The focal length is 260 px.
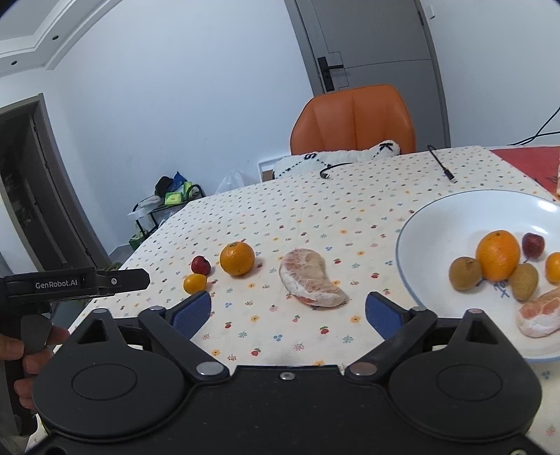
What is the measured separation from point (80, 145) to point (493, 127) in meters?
3.253

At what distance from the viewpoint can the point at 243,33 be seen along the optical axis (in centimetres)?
136.1

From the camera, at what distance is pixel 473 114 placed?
1071mm

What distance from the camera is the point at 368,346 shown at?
6.60 inches

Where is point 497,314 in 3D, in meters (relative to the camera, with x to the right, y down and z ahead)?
(0.155, 0.062, 0.139)

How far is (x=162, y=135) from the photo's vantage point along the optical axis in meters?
1.797

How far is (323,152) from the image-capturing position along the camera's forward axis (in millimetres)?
901

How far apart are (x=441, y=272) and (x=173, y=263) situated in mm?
346

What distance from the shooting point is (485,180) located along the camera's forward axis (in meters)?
0.318

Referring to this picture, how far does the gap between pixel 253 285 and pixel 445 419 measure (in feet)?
0.803

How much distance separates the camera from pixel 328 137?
3.112 feet

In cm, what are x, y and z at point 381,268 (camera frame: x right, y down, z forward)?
(8.9, 3.6, 23.7)

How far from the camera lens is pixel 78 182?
6.939 feet

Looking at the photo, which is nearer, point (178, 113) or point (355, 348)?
point (355, 348)

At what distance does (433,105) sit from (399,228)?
1653 mm

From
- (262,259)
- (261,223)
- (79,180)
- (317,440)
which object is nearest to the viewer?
(317,440)

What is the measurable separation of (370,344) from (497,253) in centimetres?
12.1

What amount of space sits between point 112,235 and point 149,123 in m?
1.373

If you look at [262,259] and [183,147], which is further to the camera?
[183,147]

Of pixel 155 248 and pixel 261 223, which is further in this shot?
pixel 155 248

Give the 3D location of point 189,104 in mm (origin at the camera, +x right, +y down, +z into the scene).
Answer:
(-721, -924, 1654)

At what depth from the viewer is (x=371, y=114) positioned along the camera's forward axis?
32.82 inches

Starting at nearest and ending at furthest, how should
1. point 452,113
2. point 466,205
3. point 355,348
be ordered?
point 355,348 → point 466,205 → point 452,113
